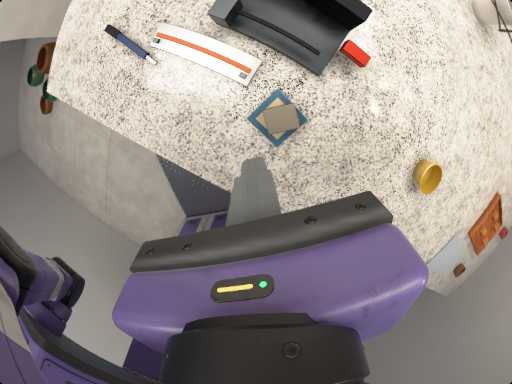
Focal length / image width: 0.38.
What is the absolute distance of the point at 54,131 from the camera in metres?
1.340

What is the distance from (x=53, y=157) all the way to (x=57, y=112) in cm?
69.8

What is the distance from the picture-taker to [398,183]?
47.1cm

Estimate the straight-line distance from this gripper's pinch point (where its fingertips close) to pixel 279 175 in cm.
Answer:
31.2

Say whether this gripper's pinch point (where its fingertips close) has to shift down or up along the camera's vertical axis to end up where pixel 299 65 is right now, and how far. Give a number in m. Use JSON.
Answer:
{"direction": "up", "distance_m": 0.255}

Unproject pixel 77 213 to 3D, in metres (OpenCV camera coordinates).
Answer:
(-2.375, 0.286, 1.761)

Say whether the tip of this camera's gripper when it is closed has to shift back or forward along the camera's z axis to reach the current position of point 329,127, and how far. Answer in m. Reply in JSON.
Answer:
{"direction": "forward", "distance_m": 0.232}

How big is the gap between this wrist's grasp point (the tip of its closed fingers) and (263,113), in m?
0.242

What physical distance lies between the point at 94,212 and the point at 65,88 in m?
2.234

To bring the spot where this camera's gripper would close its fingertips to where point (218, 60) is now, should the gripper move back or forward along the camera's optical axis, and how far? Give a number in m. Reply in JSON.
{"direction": "forward", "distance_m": 0.164}

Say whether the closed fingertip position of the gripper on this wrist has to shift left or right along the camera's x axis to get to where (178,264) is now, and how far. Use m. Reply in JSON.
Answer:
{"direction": "left", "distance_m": 0.029}

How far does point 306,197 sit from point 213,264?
479 millimetres

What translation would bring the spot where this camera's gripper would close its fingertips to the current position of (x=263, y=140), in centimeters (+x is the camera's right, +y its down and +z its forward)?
(1.8, -10.1, 26.2)

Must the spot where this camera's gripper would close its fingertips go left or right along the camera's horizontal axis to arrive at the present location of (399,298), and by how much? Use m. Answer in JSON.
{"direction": "right", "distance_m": 0.038}

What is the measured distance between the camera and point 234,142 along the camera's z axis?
453 mm

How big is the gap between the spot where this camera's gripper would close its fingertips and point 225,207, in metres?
1.297

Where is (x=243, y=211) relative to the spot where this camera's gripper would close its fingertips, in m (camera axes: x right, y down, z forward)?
(-0.006, 0.032, -0.081)

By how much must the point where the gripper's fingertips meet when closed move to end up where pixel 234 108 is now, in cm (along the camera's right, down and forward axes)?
(-4.9, -17.0, 22.7)

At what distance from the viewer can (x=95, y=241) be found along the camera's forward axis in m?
1.709

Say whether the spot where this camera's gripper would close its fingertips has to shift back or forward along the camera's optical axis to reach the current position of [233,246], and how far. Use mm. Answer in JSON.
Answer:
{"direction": "back", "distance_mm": 117}
